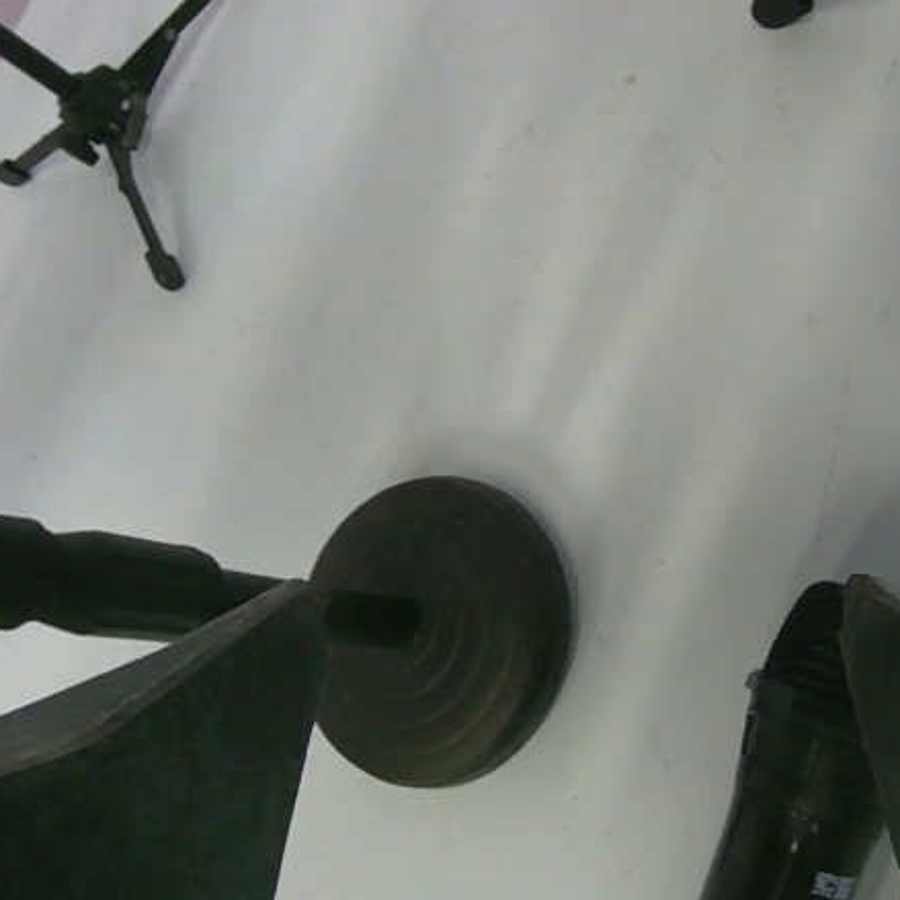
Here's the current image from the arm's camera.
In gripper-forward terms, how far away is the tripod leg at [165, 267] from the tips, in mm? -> 293 mm forward.
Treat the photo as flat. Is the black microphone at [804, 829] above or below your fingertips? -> The black microphone at [804, 829] appears below the fingertips in the photo.
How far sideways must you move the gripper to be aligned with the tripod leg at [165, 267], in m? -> I'd say 0.216 m left.
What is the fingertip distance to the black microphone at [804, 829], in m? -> 0.113 m, roughly.
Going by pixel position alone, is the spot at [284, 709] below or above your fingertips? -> In the image, the spot at [284, 709] is below the fingertips.
